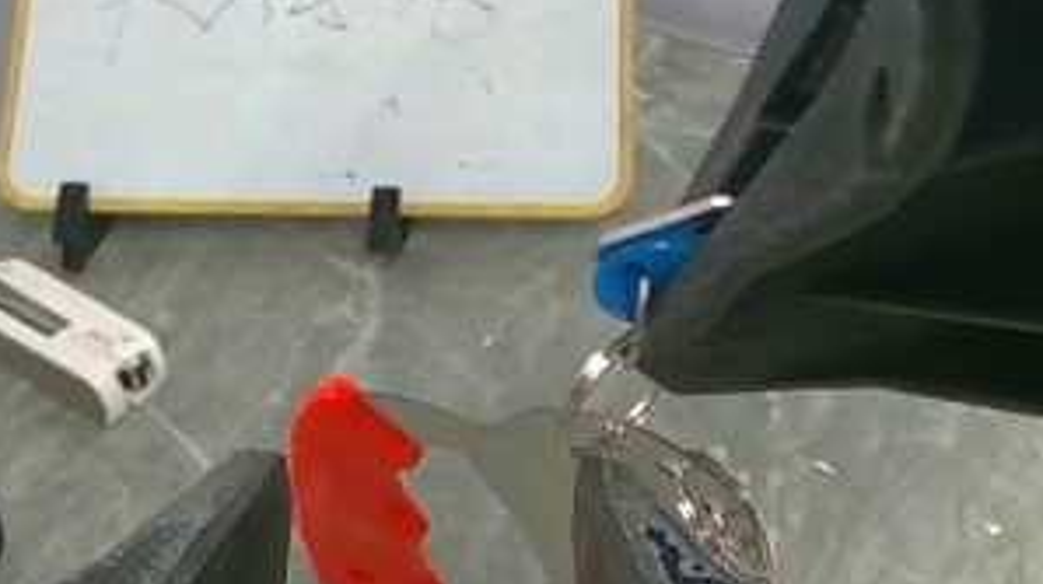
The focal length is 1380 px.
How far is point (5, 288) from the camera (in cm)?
60.1
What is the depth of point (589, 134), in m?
0.64
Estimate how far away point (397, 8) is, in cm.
65.9
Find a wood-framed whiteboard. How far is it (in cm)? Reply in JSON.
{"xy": [281, 12], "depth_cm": 66.1}
